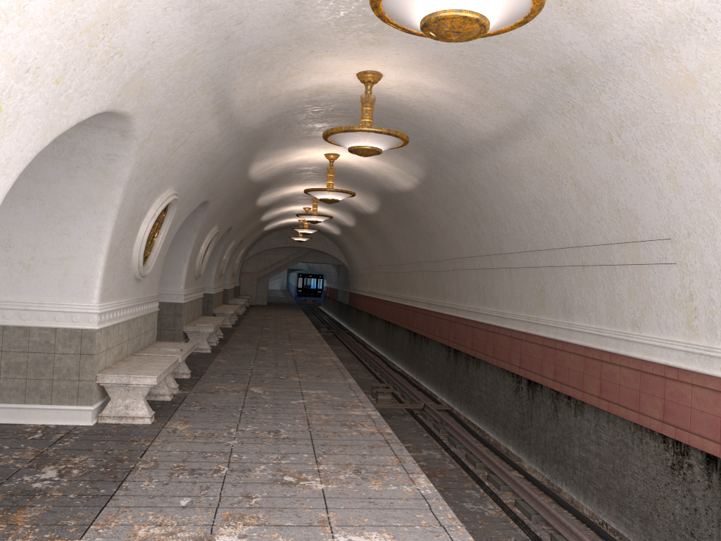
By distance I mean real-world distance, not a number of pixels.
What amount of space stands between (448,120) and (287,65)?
2.55 m

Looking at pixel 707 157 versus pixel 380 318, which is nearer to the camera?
pixel 707 157

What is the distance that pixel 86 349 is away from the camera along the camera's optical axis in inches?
250

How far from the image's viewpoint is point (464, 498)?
815 cm

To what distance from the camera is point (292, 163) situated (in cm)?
1263

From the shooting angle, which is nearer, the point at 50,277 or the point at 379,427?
the point at 50,277

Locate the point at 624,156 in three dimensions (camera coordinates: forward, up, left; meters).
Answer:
(5.93, 1.09, -2.50)

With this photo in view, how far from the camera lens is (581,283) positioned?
7708mm

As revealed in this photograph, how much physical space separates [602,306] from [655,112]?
2.75 metres

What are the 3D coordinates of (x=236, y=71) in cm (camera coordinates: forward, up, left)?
(604, 192, 120)

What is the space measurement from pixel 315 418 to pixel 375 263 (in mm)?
15896

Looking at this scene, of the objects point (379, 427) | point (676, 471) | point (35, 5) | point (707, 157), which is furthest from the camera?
point (379, 427)

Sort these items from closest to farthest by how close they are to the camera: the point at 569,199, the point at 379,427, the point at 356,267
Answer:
the point at 379,427
the point at 569,199
the point at 356,267

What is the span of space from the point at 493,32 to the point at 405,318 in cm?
1458

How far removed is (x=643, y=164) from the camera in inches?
226

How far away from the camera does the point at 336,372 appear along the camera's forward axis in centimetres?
1076

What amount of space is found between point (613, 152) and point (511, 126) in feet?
4.92

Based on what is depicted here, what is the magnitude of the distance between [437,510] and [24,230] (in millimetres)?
4754

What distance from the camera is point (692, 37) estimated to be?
4.29 m

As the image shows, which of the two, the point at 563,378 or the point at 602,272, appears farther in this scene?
the point at 563,378

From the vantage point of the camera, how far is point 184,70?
17.1 ft

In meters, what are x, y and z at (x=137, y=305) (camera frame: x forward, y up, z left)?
(8.19, -0.46, 2.92)

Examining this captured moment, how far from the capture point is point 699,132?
4886 mm
